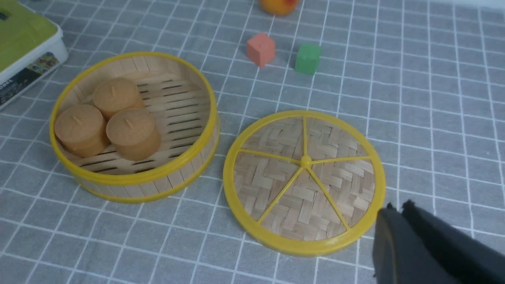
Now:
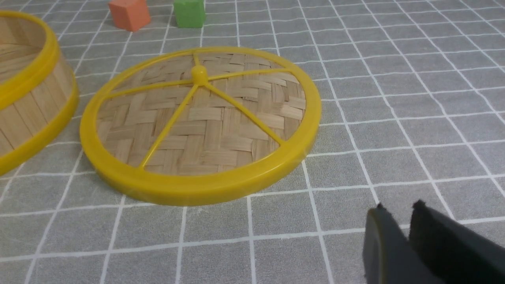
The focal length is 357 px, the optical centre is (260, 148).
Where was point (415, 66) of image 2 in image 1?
[470, 171]
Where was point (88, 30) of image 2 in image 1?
[226, 55]
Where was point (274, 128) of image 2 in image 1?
[346, 215]
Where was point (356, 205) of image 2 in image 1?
out of view
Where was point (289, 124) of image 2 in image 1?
[356, 213]
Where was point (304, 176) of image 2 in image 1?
[356, 253]
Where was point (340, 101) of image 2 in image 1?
[400, 191]
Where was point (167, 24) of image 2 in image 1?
[287, 64]
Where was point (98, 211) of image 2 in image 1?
[230, 240]
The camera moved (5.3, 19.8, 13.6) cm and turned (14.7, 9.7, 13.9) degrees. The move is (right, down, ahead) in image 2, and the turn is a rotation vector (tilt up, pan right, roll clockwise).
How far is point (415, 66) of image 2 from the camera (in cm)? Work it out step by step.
Same point in image 1: (470, 171)
Lens distortion: small
Without the rotation = (470, 171) rotated by (-14.7, -9.7, -13.9) degrees = (411, 217)
Disparity in y = 217 − 66 = 151 px
Pixels from centre = 217 − 148 = 69 px
Depth = (focal length × move down − pixels from centre × move ahead) ÷ disparity = (357 × 19.8 − 69 × 13.6) ÷ 151 = (7068.6 − 938.4) ÷ 151 = 6130.2 ÷ 151 = 40.6 cm
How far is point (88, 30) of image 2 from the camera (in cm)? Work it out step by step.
Same point in image 1: (226, 55)
Lens distortion: small
Without the rotation = (226, 55) rotated by (-14.7, -9.7, -13.9) degrees = (155, 165)
Disparity in y = 165 − 30 = 135 px
Pixels from centre = 165 − 148 = 17 px
Depth = (focal length × move down − pixels from centre × move ahead) ÷ disparity = (357 × 19.8 − 17 × 13.6) ÷ 135 = (7068.6 − 231.2) ÷ 135 = 6837.4 ÷ 135 = 50.6 cm
